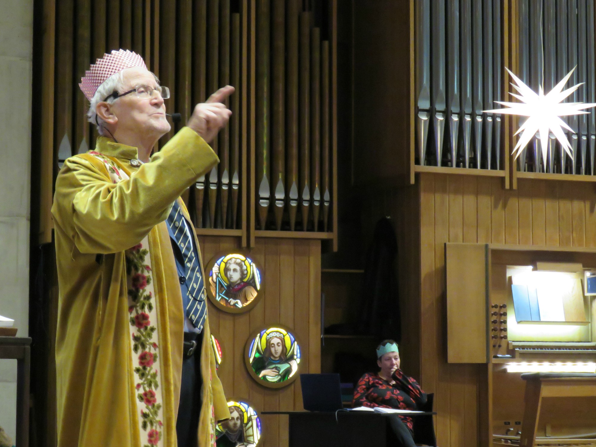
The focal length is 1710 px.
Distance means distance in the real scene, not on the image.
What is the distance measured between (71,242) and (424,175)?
10.2 metres

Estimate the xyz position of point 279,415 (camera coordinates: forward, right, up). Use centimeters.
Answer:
(1306, -14, -147)

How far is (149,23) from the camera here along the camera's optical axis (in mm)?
12773

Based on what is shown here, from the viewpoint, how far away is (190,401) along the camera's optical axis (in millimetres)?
4188

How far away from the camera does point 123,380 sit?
145 inches

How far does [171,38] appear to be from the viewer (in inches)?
508

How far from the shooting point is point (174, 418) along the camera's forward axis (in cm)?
382

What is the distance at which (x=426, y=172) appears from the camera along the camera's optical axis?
13836 mm

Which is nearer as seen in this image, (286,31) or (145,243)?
(145,243)

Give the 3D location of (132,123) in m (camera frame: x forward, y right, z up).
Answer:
(4.37, -0.42, 0.26)

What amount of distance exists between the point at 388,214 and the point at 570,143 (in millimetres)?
1700

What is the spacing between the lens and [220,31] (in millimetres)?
13383

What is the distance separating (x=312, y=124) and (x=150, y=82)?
30.5 feet

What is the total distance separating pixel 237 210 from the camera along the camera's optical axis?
43.5 ft

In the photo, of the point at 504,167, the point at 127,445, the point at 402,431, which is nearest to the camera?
the point at 127,445

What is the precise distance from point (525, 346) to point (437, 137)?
188 cm

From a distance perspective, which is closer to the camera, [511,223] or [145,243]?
[145,243]

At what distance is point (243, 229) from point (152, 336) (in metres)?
9.25

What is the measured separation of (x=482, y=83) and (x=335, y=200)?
70.3 inches

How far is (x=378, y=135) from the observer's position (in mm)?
14828

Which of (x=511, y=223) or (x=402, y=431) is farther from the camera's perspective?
(x=511, y=223)

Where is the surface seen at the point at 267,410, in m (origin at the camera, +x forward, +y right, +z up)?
(12.98, -0.24, -1.43)

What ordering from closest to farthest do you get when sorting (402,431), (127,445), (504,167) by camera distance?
1. (127,445)
2. (402,431)
3. (504,167)
